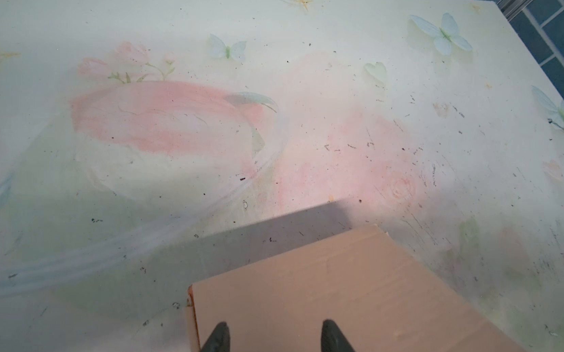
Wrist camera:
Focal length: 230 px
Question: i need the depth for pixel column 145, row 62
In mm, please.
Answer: About 234 millimeters.

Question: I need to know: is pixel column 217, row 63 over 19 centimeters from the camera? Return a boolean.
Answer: true

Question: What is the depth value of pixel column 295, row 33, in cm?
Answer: The depth is 31.3 centimeters.

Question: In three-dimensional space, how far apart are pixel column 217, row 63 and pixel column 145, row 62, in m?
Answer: About 0.069 meters.

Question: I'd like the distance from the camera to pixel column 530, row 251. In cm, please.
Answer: Close to 27.7 centimeters.

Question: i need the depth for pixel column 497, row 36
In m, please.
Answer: I'd say 0.467 meters.

